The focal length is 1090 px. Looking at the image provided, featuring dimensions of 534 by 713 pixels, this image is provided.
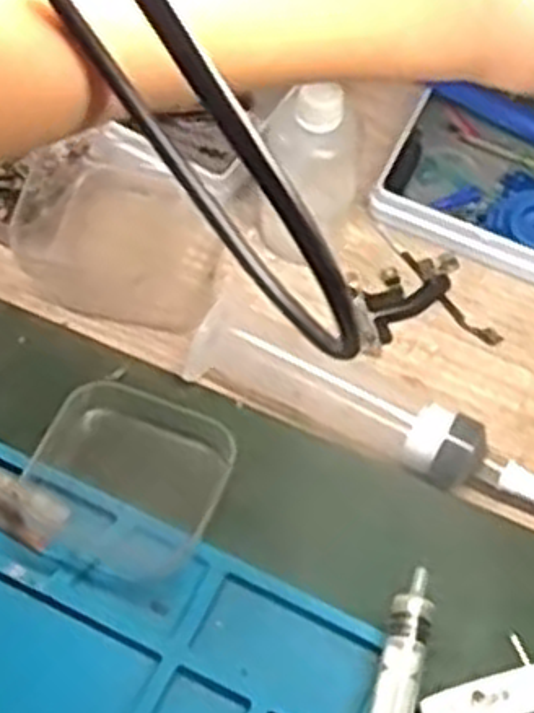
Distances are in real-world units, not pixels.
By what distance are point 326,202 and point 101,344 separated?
97mm

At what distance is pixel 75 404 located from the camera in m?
0.379

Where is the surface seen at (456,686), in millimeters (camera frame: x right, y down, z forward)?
(61, 105, 343)

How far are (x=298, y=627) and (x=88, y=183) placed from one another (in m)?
0.191

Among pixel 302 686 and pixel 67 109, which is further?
pixel 302 686

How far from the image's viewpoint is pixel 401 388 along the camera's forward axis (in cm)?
40.5

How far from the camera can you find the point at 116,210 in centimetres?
43.0

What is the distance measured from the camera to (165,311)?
0.414 meters

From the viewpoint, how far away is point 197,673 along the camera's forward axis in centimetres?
34.4

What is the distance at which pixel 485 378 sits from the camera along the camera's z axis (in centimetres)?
41.1

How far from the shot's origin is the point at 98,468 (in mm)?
385

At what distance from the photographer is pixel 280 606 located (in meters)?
0.357

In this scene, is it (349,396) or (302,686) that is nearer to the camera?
(302,686)

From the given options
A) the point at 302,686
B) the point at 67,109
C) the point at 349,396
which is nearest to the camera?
the point at 67,109

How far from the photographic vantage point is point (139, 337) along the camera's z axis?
1.343 ft

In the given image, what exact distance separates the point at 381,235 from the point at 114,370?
12.1 cm

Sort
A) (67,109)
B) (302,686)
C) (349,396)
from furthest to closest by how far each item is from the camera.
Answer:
1. (349,396)
2. (302,686)
3. (67,109)

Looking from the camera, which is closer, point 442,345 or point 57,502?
point 57,502

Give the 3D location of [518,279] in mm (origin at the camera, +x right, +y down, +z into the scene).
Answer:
(99, -30, 436)

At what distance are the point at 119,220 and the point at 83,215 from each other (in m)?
0.014

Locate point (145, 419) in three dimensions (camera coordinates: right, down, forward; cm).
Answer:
(-4.3, 2.2, 38.8)

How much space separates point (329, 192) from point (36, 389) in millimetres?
128

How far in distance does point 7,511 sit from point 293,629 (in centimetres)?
10.5
